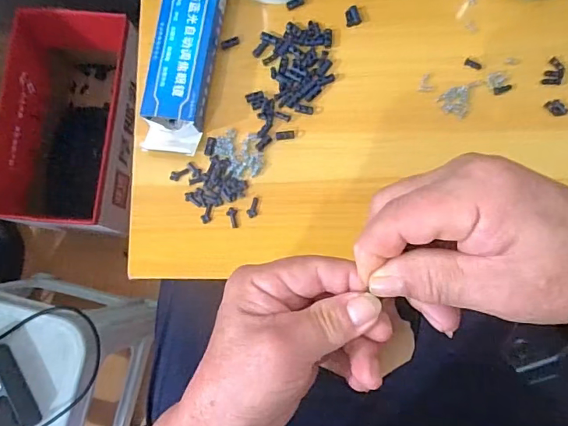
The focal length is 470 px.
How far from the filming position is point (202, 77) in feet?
1.508

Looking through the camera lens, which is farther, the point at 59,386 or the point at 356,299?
the point at 59,386

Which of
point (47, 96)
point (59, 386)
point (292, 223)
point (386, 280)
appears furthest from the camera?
point (47, 96)

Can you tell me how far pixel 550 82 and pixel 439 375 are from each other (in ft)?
0.972

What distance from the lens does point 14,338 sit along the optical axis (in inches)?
27.62

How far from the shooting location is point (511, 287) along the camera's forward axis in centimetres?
19.4

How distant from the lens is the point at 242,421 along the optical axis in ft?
0.761

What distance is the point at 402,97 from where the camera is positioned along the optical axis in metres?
0.463

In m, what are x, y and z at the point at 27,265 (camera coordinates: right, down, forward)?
(-0.550, 0.112, 0.992)

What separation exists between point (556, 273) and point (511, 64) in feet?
1.097

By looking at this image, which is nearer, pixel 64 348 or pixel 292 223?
pixel 292 223

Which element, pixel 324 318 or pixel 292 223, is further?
pixel 292 223

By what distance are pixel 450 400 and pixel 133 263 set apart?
0.325 metres

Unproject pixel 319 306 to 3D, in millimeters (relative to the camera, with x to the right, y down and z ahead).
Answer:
(18, 49, 244)

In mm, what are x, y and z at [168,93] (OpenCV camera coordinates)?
(-110, -114, 450)

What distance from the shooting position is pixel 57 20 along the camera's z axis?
36.11 inches

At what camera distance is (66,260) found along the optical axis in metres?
1.013

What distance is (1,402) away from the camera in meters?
0.648

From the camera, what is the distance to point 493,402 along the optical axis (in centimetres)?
41.2

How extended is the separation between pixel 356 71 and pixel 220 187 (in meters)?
0.177

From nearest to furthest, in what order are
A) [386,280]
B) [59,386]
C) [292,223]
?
[386,280], [292,223], [59,386]

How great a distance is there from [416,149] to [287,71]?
14.9cm

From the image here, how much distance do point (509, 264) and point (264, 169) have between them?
29.9 cm
